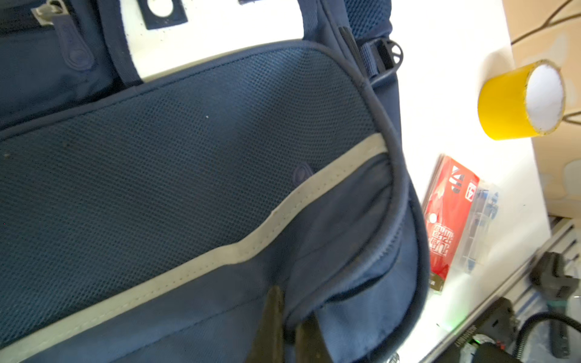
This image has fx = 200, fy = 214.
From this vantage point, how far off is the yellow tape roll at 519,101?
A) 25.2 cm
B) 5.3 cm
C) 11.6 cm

A

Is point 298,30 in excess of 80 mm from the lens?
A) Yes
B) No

A

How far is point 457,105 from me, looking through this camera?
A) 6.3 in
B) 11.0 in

B

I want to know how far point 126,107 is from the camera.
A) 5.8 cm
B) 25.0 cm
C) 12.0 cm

C

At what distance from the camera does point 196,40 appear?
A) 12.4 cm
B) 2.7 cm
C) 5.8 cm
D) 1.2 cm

A

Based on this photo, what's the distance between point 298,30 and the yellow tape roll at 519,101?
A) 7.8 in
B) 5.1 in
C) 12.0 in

C

